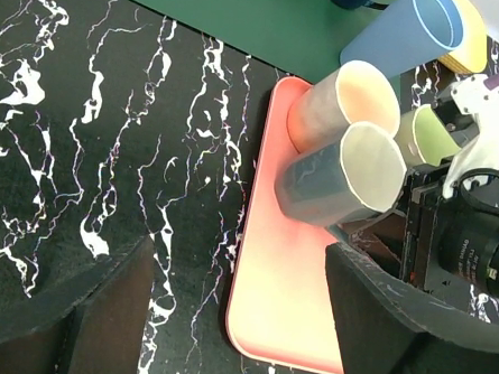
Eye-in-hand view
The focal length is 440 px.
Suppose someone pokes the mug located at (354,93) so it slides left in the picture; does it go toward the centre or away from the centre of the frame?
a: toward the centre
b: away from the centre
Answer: a: toward the centre
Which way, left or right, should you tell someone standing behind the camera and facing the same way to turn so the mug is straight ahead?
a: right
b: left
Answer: a: right
